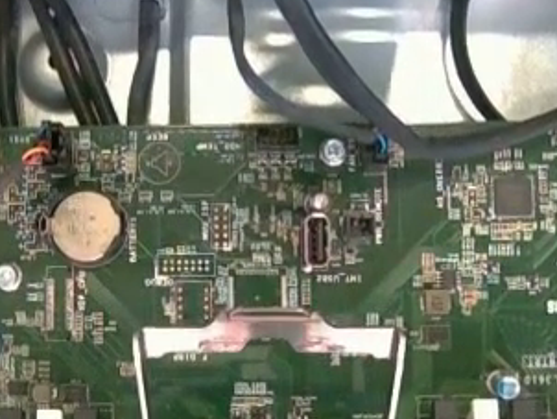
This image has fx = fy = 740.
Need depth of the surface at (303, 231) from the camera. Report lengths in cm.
About 20.4 centimetres.

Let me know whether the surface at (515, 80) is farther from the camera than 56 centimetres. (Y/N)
N.

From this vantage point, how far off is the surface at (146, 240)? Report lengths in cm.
About 21.0 centimetres.

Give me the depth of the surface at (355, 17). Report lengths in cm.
About 23.6 centimetres.

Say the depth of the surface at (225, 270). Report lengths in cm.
About 21.0 centimetres.

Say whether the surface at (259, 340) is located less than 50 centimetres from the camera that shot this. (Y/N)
Y.

